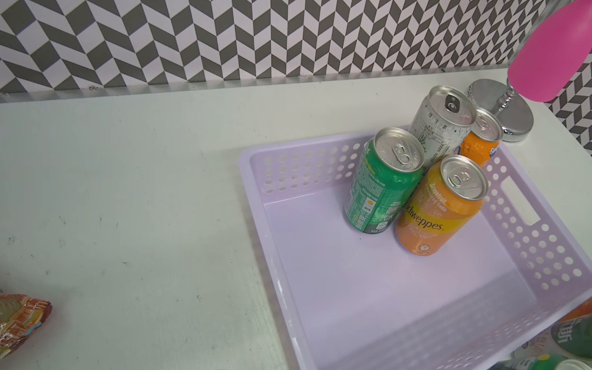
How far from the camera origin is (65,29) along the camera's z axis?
0.39 metres

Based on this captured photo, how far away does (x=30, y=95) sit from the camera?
0.43 metres

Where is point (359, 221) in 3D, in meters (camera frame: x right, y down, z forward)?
(0.079, 0.042, 0.321)

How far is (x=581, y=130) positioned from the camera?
21.90 inches

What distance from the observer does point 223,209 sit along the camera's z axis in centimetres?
35.0

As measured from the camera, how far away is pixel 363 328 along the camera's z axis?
10.89 inches

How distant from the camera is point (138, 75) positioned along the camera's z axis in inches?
17.69

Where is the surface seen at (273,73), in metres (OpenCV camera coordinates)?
(-0.029, -0.170, 0.503)

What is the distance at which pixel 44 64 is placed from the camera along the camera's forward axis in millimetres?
412

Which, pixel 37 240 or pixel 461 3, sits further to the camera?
pixel 461 3

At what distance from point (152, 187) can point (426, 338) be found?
35.4 centimetres

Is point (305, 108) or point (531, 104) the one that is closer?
point (305, 108)

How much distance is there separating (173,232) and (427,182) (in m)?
0.28

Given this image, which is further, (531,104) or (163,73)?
(531,104)

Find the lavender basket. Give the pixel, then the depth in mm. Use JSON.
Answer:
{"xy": [358, 296], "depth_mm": 296}

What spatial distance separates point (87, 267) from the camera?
303 mm

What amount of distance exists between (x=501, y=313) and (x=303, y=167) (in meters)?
0.30

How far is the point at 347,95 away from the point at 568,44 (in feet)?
1.02
